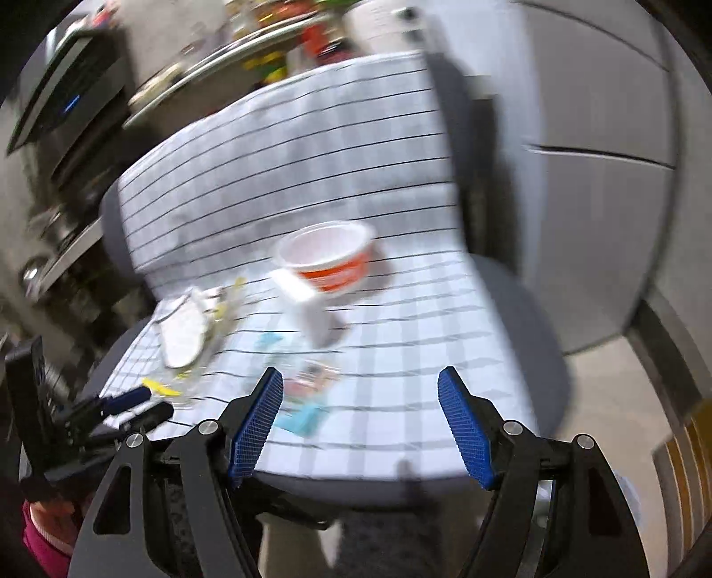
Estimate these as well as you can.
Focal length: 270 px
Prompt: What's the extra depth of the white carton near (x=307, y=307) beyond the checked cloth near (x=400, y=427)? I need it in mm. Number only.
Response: 69

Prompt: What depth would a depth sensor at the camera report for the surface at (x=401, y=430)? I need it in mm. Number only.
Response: 220

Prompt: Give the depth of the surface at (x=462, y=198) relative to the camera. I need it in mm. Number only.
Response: 400

